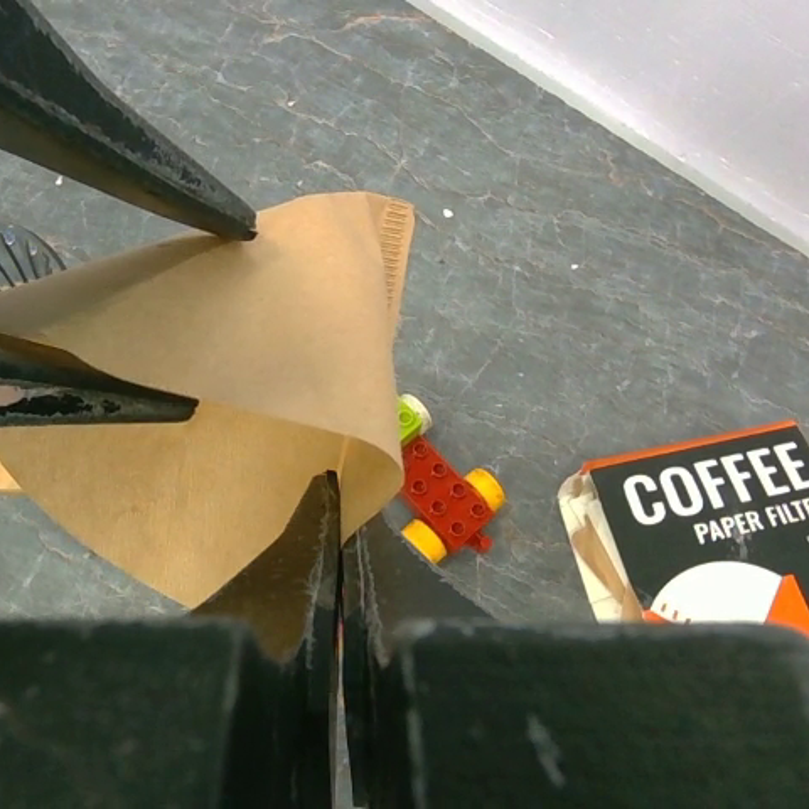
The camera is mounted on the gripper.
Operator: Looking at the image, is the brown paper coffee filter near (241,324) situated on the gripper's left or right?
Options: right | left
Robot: left
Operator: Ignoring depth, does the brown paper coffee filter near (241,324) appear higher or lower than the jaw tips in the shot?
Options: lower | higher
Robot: higher
